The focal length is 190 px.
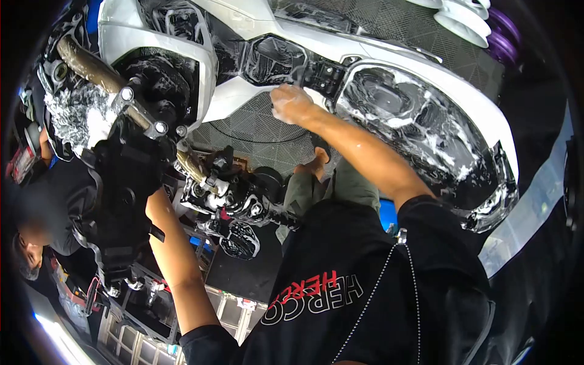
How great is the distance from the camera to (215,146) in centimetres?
159.1

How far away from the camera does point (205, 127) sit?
4.738ft

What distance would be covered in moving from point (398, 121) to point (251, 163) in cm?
128.3

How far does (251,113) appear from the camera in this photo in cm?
128.7

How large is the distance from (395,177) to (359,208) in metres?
0.25

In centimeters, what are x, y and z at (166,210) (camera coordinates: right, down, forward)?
(-20.6, 4.5, 25.4)

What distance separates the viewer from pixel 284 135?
4.566ft

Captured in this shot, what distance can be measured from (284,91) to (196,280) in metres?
0.43

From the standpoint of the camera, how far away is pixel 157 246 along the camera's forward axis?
24.9 centimetres

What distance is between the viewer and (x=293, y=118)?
381 mm

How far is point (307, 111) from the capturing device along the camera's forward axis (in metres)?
0.36

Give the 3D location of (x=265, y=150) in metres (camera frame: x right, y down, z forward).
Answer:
(-0.222, -0.266, 1.530)

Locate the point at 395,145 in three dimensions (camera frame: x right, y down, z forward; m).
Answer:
(0.405, -0.149, 0.648)

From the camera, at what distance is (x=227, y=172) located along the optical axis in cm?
26.8

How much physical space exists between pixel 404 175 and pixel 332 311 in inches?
9.83

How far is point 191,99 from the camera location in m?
0.23

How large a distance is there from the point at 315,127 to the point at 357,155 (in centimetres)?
10.1

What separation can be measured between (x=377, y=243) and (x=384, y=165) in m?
0.14
